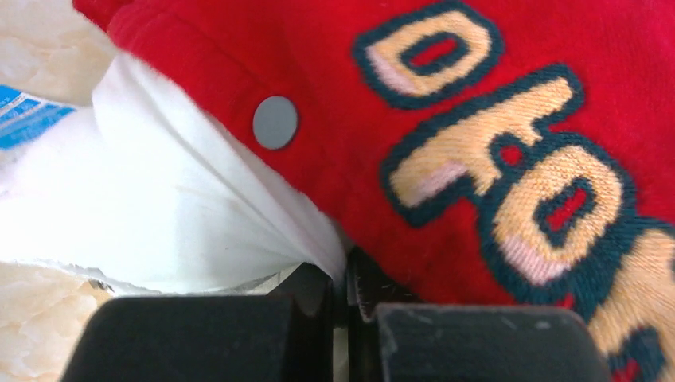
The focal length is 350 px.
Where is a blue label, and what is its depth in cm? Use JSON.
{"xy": [23, 118], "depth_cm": 18.9}
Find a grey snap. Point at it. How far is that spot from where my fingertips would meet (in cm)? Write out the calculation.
Where the fingertips would meet: at (343, 235), depth ~ 14.9 cm
Grey snap: at (275, 122), depth ~ 10.8 cm
Forward = object depth - fingertip depth = 10.8 - 14.9 = -4.1 cm
Right of the fingertips ~ -2.1 cm
Down from the fingertips ~ -4.1 cm
Straight-line distance = sqrt(forward**2 + right**2 + down**2) = sqrt((-4.1)**2 + (-2.1)**2 + (-4.1)**2) = 6.2 cm
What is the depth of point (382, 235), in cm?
10.6
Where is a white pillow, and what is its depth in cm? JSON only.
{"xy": [159, 208], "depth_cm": 13.2}
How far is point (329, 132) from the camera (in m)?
0.108
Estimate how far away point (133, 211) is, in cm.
13.8
